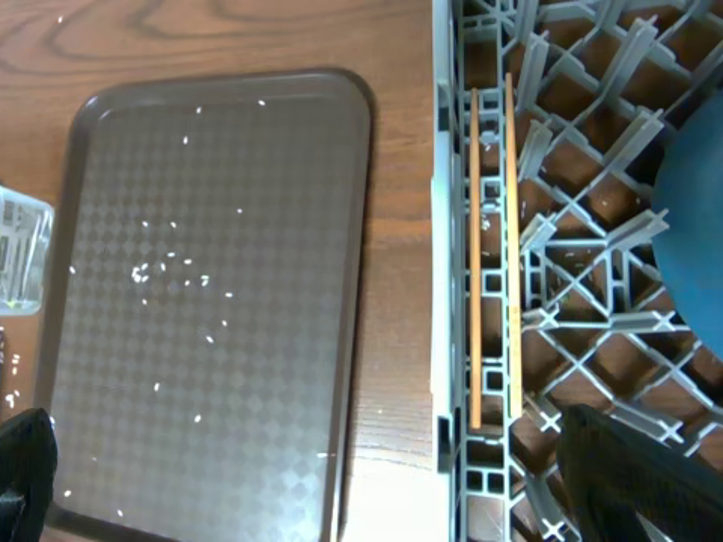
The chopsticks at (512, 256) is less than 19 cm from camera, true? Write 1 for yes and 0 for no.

0

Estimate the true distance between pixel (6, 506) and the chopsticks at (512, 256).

About 31.4 cm, straight-line.

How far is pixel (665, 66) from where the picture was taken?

34.8 cm.

